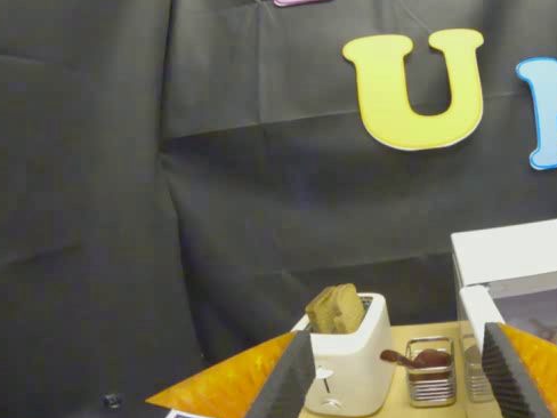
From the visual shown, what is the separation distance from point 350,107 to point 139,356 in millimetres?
839

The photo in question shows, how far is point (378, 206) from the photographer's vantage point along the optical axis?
80.7cm

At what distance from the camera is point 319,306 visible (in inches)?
21.59

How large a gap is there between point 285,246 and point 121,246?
0.389 meters

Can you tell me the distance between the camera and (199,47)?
0.910m

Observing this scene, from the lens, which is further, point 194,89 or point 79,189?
point 194,89

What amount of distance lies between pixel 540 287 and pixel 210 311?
80.2cm

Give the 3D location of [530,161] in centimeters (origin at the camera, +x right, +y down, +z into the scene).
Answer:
(58.8, -11.9, 70.5)

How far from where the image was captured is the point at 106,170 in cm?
75.3

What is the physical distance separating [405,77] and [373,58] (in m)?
0.095

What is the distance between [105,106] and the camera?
2.462 feet

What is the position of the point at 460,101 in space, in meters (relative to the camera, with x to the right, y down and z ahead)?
(0.420, -0.289, 0.744)

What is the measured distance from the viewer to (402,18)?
0.776 meters

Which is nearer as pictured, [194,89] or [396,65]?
[396,65]

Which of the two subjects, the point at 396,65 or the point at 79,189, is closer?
the point at 79,189

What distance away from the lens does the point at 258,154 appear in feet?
2.844

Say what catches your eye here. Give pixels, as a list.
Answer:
- small wire rack (433,378)

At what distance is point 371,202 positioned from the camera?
811mm
